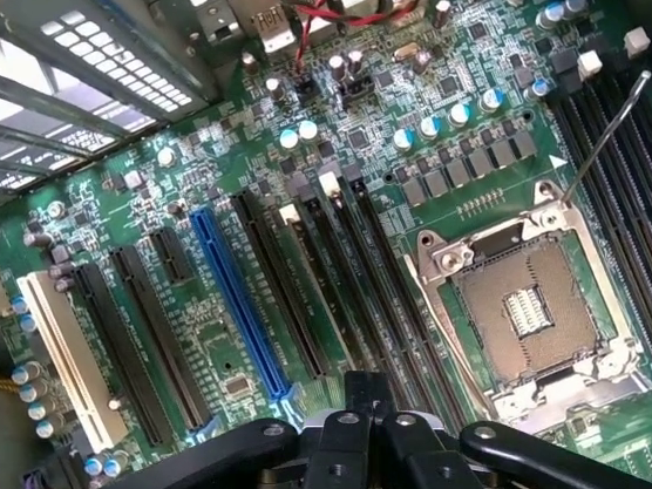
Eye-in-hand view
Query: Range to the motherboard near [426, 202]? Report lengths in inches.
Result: 8.1 inches.
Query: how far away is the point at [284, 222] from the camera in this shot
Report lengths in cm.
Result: 20.9 centimetres.
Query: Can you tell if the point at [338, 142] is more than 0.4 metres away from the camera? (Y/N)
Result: N.
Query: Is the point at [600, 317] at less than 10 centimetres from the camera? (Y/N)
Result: N.
